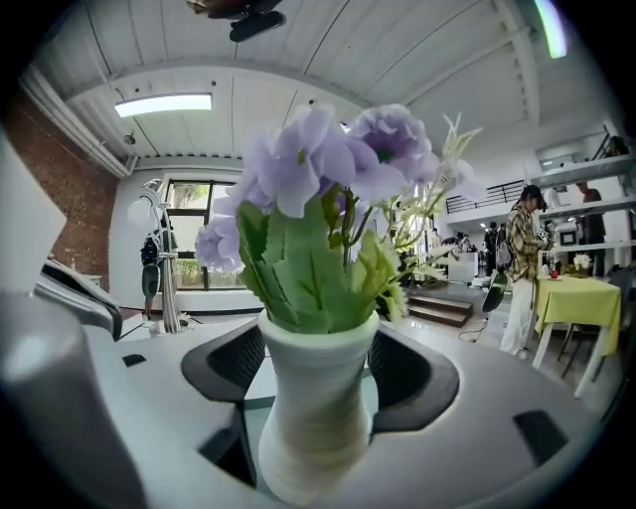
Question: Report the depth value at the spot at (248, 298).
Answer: ~238.8 centimetres.

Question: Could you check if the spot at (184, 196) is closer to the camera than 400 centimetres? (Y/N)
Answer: Y.

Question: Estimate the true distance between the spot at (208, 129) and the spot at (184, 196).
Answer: ~143.3 centimetres.

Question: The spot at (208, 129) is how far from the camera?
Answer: ~154.6 centimetres.

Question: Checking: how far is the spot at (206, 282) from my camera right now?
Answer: ~241.5 centimetres.

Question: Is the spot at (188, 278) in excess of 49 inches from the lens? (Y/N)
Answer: Y.

